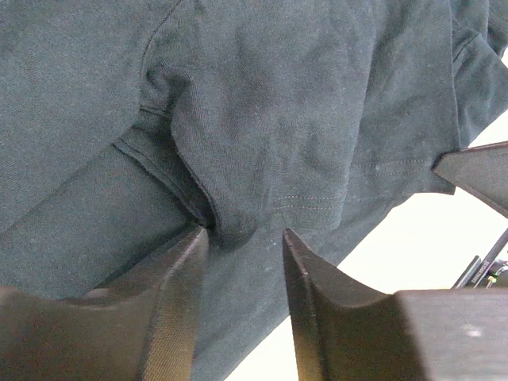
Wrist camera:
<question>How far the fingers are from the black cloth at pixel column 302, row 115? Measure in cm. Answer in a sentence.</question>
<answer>Measured at the fingertips, my distance to the black cloth at pixel column 302, row 115 is 6.1 cm.</answer>
